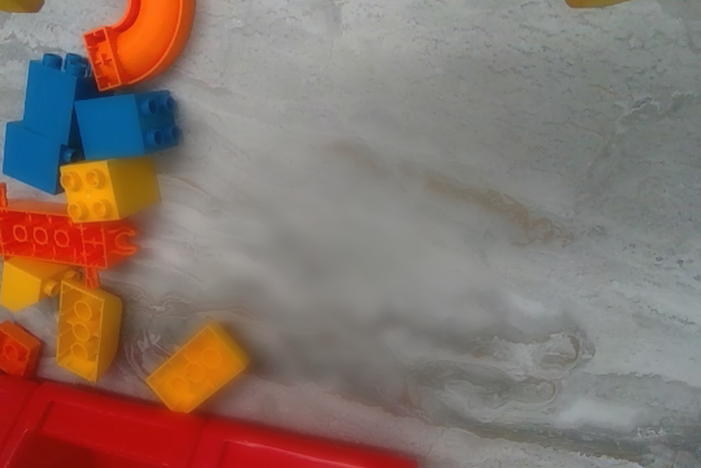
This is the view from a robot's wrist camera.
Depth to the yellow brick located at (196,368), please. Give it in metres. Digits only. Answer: 0.294
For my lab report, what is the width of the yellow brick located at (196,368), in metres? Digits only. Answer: 0.032
